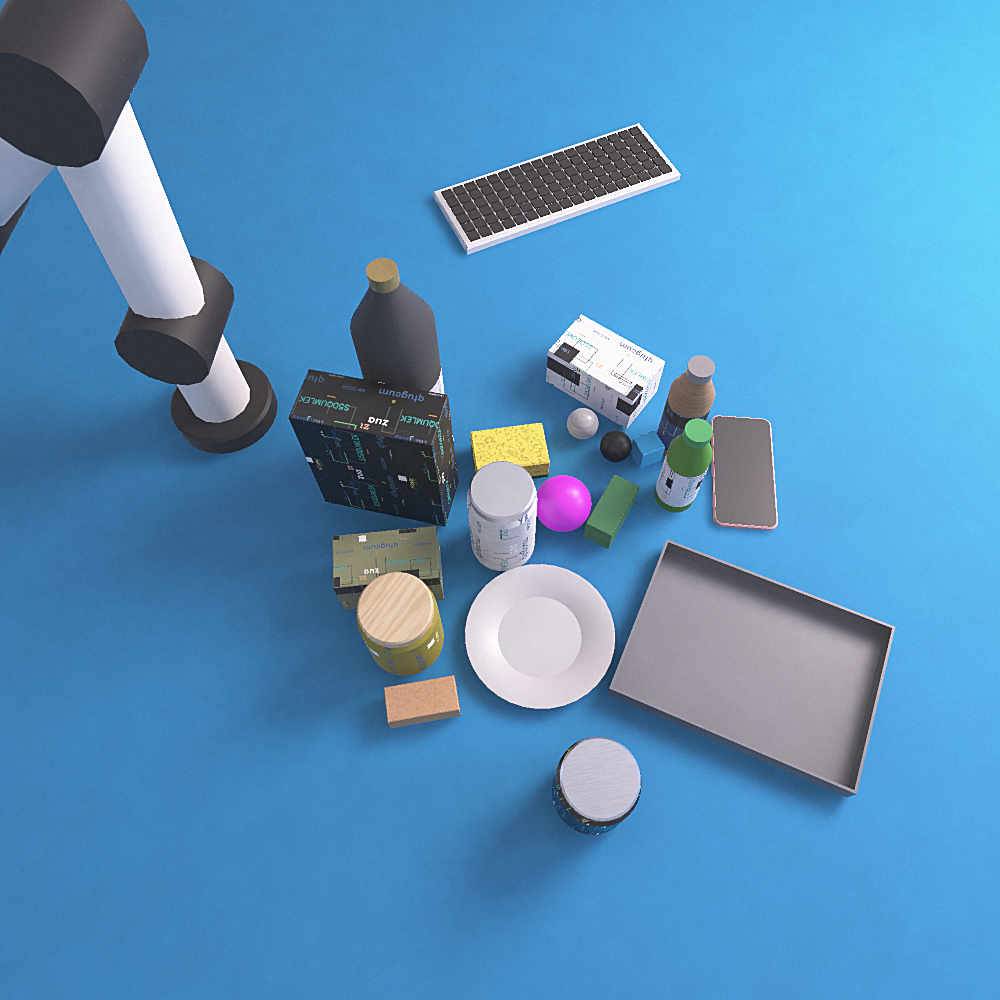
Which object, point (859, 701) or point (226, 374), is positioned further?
point (226, 374)

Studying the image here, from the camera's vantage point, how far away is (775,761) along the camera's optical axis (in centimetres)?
83.7

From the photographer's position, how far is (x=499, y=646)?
0.912 meters

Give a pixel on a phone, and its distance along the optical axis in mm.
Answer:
(743,473), 1006 mm

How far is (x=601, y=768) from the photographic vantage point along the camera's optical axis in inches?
29.65

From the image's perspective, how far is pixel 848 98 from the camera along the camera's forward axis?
4.390 feet

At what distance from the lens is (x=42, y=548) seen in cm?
98.0

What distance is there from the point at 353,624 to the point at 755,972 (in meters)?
0.536

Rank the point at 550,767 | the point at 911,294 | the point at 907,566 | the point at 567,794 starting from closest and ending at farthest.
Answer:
the point at 567,794 → the point at 550,767 → the point at 907,566 → the point at 911,294

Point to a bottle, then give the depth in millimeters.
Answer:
[687,399], 919 millimeters

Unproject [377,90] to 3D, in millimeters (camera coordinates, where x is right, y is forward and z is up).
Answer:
(-206, 1362, 688)

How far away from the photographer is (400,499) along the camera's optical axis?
947mm

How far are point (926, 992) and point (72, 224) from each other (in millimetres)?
1445

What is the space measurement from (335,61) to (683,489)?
1.007 m

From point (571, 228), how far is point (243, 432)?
570 millimetres

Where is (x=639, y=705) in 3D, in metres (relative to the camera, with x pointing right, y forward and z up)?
(0.150, 0.874, -0.222)

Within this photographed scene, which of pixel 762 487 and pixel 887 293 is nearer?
pixel 762 487

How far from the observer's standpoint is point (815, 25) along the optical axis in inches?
56.23

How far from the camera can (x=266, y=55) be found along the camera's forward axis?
55.48 inches
